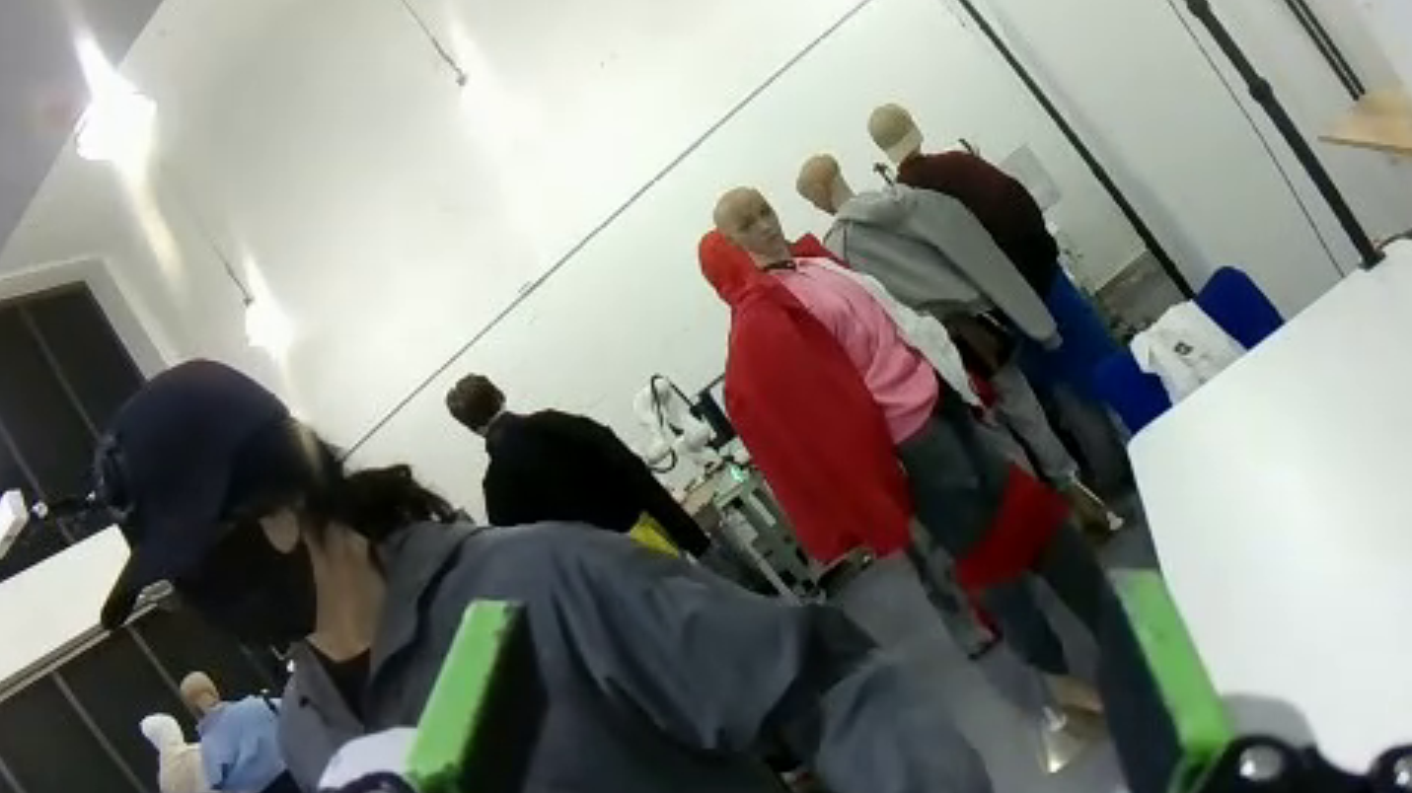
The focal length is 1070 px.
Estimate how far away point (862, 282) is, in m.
2.578
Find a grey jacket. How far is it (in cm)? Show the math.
Position in the image: (922, 244)
Edges: (854, 198), (1053, 338)
Size in pixels = √((1053 − 854)² + (338 − 198)²) = 243 px
True size ≈ 76.2 cm
Distance = focal length × true size ÷ size in pixels = 1070 × 76.2 ÷ 243 = 335.5 cm
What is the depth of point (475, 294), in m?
5.540
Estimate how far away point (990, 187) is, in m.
3.282
